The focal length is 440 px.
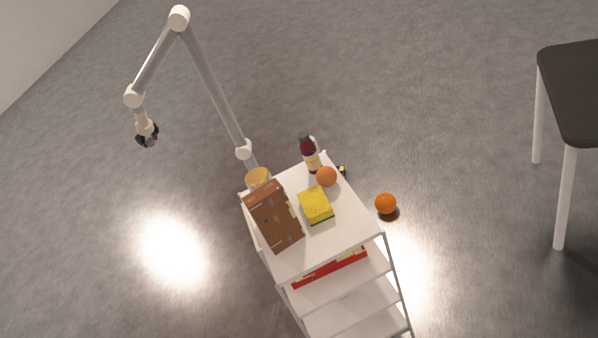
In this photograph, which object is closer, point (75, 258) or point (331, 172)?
point (331, 172)

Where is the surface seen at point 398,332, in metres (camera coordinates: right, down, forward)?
(0.295, 0.488, 1.322)

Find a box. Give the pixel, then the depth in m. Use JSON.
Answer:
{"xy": [274, 215], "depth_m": 0.998}

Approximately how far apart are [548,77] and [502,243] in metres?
0.533

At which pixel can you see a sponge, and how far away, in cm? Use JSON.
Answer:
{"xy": [315, 205], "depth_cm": 110.3}

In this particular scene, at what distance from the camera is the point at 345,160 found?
194.0 centimetres

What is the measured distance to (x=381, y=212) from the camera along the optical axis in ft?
5.363

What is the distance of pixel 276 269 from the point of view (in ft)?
3.395

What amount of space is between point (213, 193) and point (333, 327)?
1.011m

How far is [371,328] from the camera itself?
1343 mm

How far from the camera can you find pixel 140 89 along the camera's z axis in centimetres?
161.3

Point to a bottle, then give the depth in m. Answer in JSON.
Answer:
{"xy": [309, 152], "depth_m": 1.175}

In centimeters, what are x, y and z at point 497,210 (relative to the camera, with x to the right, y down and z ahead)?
(68.0, 14.4, 152.3)

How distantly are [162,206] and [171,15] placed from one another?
95.0 cm

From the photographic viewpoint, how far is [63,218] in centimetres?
226.1

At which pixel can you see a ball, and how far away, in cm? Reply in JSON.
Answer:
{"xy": [326, 176], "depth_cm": 113.9}

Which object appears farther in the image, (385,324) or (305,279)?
(385,324)

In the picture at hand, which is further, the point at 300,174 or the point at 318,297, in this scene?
the point at 300,174

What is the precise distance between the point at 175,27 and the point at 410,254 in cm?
110.2

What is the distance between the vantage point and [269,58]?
285.0cm

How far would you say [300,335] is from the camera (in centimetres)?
141.1
